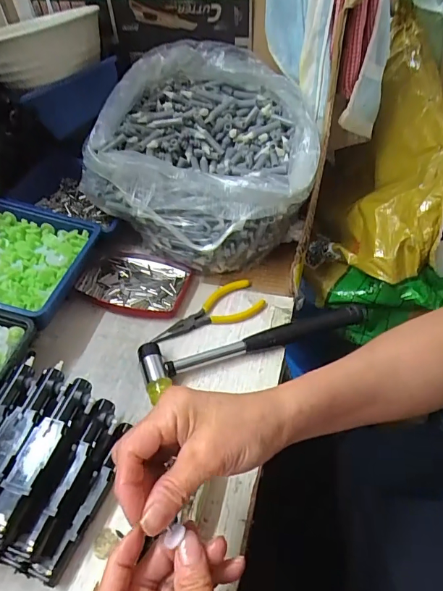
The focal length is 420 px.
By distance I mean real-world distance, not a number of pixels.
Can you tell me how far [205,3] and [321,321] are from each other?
1.481 ft

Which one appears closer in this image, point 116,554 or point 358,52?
point 116,554

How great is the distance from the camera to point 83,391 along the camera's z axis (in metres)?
0.342

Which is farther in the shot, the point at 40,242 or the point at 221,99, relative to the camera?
the point at 221,99

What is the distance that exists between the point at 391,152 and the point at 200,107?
0.256 meters

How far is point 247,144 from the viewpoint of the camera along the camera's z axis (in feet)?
1.743

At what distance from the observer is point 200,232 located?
45.9 cm

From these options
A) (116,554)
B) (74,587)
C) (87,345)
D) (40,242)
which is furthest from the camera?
(40,242)

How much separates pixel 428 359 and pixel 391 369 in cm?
3.3

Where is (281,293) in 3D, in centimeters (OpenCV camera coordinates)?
(6.9, -0.2, 48.8)

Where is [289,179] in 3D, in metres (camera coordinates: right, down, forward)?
(0.073, -0.122, 0.447)

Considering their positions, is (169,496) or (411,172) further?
(411,172)

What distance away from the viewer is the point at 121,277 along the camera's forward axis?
1.642ft

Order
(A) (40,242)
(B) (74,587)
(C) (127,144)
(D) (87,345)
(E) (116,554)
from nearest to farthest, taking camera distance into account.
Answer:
1. (E) (116,554)
2. (B) (74,587)
3. (D) (87,345)
4. (A) (40,242)
5. (C) (127,144)

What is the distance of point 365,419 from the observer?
31.2 cm

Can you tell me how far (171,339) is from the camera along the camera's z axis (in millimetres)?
439

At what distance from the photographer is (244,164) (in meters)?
0.513

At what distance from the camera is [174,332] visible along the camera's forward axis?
1.448ft

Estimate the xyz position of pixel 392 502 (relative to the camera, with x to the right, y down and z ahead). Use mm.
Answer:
(141, 170, 346)

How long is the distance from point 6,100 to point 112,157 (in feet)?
0.507

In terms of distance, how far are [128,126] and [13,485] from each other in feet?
1.424

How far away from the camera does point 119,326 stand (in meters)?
0.453

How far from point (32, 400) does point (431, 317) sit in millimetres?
332
